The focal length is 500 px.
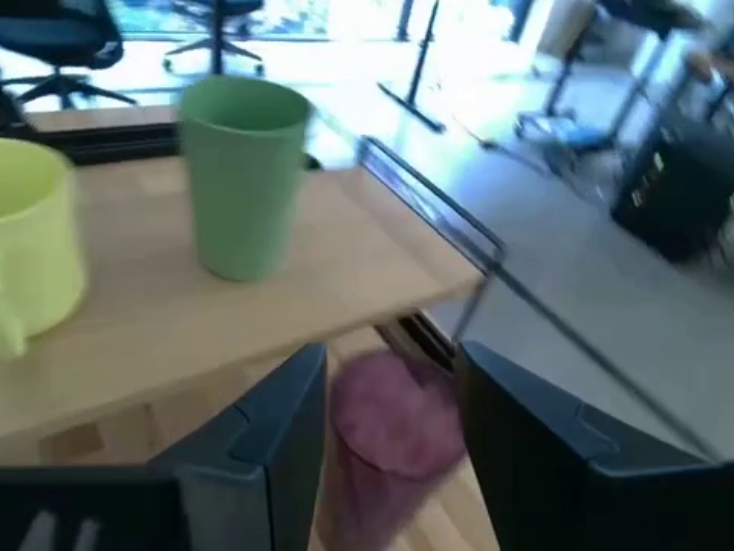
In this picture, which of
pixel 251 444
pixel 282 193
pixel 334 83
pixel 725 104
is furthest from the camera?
pixel 334 83

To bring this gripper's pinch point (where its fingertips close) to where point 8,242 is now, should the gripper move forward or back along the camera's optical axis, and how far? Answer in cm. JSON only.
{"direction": "forward", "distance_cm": 12.2}

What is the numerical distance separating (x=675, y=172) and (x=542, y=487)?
116.92 inches

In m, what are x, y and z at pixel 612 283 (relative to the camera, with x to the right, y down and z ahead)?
(1.119, 0.039, 2.287)

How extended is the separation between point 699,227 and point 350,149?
1848 mm

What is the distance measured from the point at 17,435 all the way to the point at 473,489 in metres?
0.35

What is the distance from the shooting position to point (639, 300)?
2.22 metres

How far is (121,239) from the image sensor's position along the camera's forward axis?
370 mm

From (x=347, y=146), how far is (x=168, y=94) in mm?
1146

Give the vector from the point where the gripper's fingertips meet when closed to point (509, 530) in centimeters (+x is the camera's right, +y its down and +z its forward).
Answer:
(1.6, 2.2, -3.0)

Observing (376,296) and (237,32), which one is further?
(237,32)

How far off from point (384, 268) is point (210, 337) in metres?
0.15

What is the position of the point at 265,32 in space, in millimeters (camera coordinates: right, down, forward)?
(-789, -1874, 3798)

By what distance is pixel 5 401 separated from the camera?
25.3cm

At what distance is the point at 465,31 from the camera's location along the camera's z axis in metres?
4.70

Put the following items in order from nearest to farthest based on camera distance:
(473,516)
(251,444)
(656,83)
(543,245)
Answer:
(251,444)
(473,516)
(543,245)
(656,83)

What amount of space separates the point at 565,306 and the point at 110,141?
1837 mm

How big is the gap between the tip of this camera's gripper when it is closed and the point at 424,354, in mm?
443

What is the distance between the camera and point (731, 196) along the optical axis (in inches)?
93.44

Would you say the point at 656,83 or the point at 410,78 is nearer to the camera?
the point at 656,83

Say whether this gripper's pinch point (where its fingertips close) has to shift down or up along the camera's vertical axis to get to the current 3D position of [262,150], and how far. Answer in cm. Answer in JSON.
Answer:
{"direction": "up", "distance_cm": 9.0}

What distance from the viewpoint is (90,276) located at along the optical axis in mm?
333

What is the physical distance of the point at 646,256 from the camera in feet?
8.37

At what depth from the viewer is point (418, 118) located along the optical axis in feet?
11.12

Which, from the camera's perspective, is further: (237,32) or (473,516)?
(237,32)

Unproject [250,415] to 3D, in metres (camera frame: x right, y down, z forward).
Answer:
(-0.016, 0.020, 0.069)

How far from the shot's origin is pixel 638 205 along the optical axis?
8.931 ft
